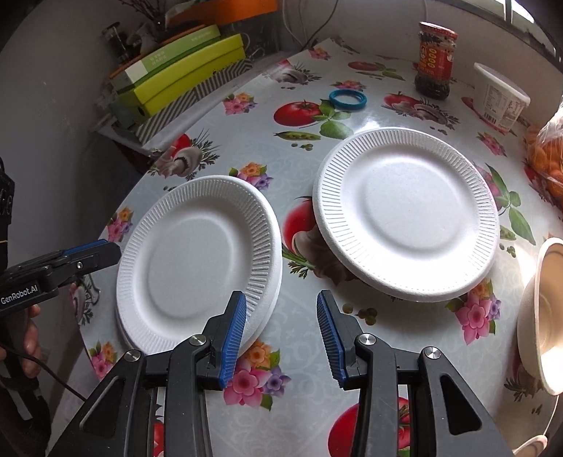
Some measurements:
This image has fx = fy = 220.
What depth would a depth sensor at the camera report for the spot at pixel x=116, y=353?
15.5 centimetres
Estimate the true distance between the spot at pixel x=201, y=153 and the spot at pixel x=316, y=272.
21.8 centimetres
I'd like the distance from the camera to the spot at pixel x=201, y=153.
27.5 centimetres
Which lies at the greater depth: the spot at pixel x=407, y=356 or the spot at pixel x=328, y=279?
the spot at pixel x=328, y=279
I want to know how far the spot at pixel x=316, y=272 is from the camera.
16.4 centimetres
